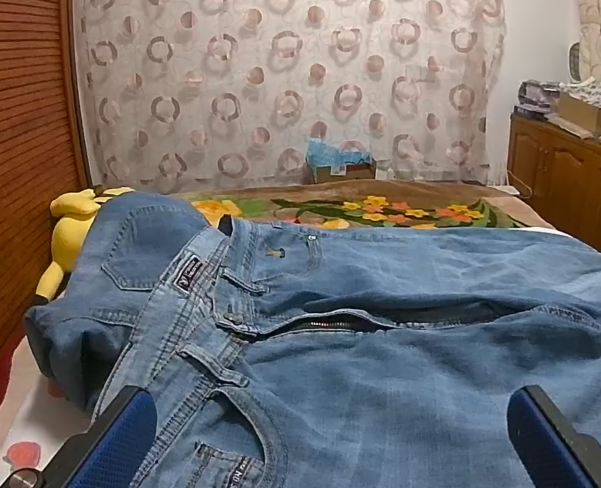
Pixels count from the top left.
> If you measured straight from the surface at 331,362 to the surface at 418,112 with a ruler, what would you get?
6.7 feet
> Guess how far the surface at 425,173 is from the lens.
7.2 feet
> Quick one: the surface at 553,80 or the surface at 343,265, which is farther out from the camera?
The surface at 553,80
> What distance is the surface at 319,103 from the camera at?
6.8 feet
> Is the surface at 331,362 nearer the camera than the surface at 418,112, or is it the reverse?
The surface at 331,362
